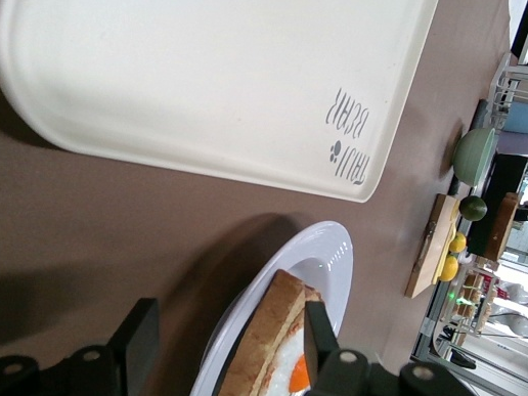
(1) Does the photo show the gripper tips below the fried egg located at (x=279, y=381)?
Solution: no
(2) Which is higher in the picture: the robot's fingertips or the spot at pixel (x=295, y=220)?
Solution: the spot at pixel (x=295, y=220)
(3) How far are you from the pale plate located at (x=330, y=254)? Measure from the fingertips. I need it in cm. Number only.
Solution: 16.0
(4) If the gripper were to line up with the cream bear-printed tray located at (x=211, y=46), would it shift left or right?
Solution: left
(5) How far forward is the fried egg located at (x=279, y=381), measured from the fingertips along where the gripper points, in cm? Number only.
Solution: 8.9
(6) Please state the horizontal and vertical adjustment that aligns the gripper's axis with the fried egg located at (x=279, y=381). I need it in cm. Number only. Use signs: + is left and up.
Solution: [-2.6, -7.6]
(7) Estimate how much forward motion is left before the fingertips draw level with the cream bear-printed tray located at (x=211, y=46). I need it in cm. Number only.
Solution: 3.2
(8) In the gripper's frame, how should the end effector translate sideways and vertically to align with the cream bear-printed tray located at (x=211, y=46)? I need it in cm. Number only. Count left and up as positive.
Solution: [1.1, 12.4]
